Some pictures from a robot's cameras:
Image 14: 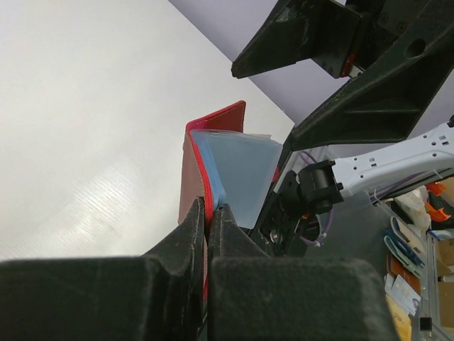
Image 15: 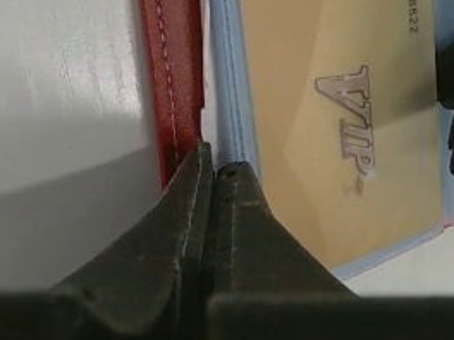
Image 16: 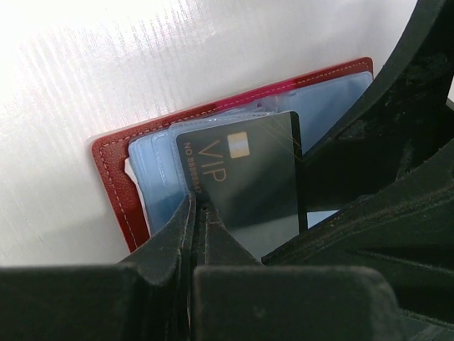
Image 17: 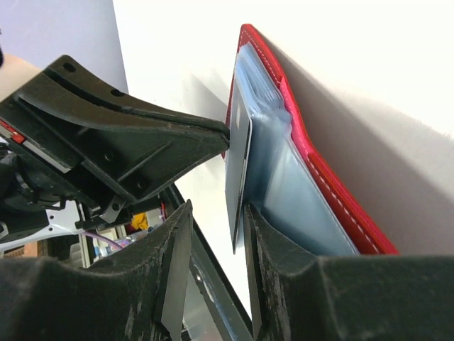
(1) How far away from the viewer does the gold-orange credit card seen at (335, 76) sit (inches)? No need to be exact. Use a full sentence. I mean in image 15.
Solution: The distance between the lens and the gold-orange credit card seen at (335, 76) is 6 inches.
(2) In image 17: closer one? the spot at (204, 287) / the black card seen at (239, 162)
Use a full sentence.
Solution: Of the two, the spot at (204, 287) and the black card seen at (239, 162), the one nearest the camera is the black card seen at (239, 162).
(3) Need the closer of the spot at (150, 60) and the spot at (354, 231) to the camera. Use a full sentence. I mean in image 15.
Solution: Of the spot at (354, 231) and the spot at (150, 60), the one nearer the lens is the spot at (150, 60).
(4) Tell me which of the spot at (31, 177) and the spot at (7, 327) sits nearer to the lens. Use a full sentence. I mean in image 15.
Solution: Looking at the spot at (31, 177) and the spot at (7, 327), what sits nearer the lens is the spot at (7, 327).
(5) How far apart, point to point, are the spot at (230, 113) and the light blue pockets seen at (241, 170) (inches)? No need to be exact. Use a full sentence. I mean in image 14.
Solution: The real-world distance between the spot at (230, 113) and the light blue pockets seen at (241, 170) is approximately 2 inches.
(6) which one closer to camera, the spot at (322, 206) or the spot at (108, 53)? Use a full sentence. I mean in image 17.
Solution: Of the spot at (322, 206) and the spot at (108, 53), the lower depth value goes to the spot at (322, 206).
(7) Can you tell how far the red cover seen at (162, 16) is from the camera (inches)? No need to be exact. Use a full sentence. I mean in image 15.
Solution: The distance from the camera to the red cover seen at (162, 16) comes out to 5 inches.
